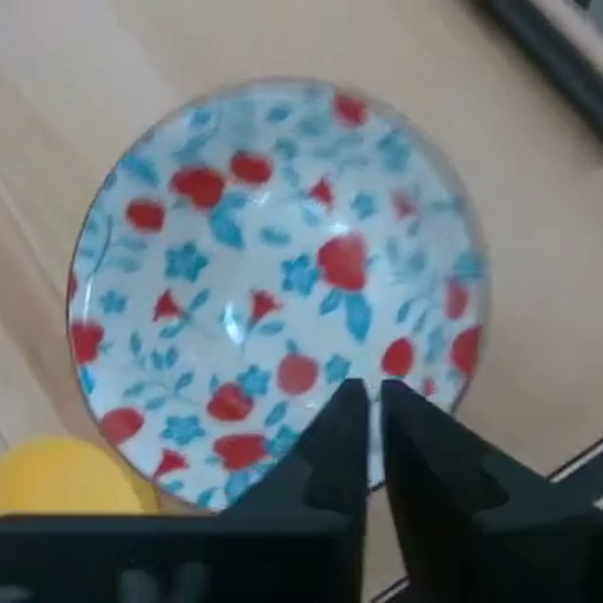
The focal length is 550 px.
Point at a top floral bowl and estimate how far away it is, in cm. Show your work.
Pixel: (257, 190)
Edges: (76, 363), (461, 195)
Size in pixels = √((461 − 76)² + (363 − 195)²) = 420 px
Real size ≈ 11.9 cm
Distance = focal length × real size / size in pixels = 550 × 11.9 / 420 = 15.6 cm
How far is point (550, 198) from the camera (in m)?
0.205
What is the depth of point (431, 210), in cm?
15.0
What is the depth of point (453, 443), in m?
0.077
